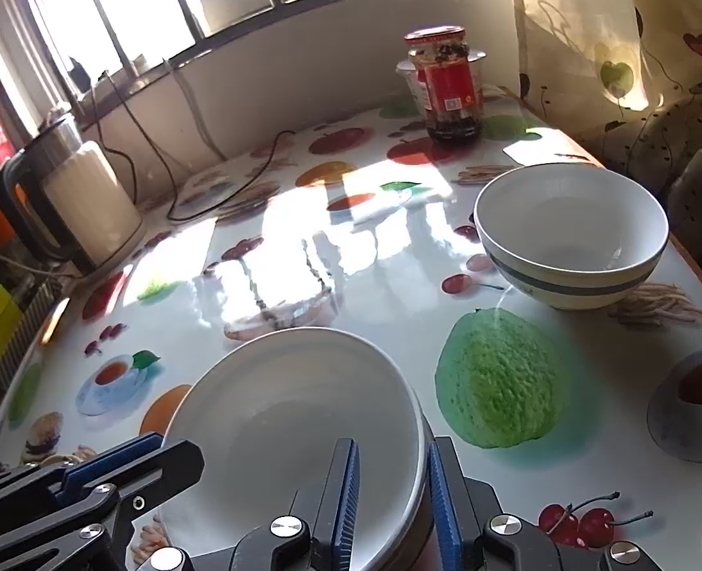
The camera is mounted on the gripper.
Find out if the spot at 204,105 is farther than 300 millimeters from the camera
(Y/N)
Y
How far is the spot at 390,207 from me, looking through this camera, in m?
About 0.358 meters
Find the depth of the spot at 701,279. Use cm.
About 19.2 centimeters
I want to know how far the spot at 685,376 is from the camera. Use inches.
About 6.1 inches
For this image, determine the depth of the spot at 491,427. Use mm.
About 179 millimeters
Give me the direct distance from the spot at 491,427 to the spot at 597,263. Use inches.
About 5.0 inches
